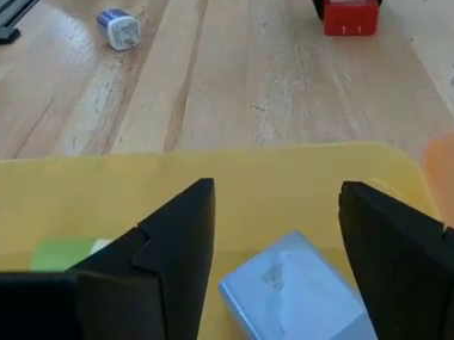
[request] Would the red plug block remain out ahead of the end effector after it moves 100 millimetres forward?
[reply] yes
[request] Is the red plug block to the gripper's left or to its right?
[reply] right
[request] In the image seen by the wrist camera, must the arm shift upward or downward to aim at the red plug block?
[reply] up
